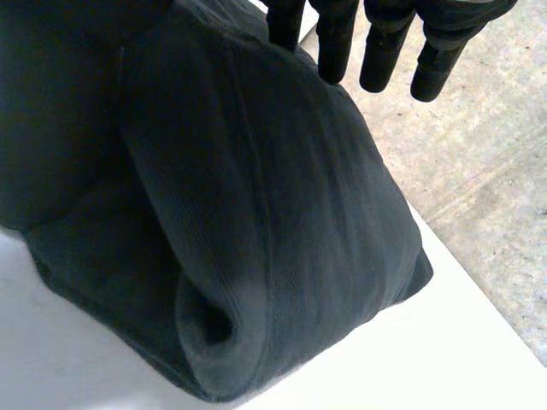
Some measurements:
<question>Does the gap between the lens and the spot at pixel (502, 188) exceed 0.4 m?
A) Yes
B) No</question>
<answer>A</answer>
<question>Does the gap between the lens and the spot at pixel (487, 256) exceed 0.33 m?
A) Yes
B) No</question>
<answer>A</answer>
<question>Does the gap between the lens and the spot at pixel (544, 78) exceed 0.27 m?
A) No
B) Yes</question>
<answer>B</answer>
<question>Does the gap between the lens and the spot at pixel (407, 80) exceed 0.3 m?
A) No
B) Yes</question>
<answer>B</answer>
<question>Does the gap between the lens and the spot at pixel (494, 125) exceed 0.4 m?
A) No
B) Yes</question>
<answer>B</answer>
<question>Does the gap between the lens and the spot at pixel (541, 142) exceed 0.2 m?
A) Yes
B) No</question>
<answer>A</answer>
